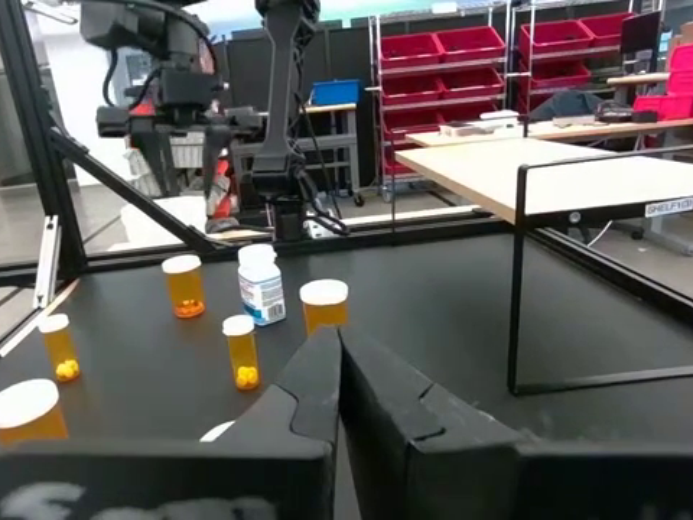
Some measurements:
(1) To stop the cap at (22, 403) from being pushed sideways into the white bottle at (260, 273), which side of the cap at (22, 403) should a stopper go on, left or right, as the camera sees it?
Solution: right
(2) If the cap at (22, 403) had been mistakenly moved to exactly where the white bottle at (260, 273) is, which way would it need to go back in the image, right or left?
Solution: left
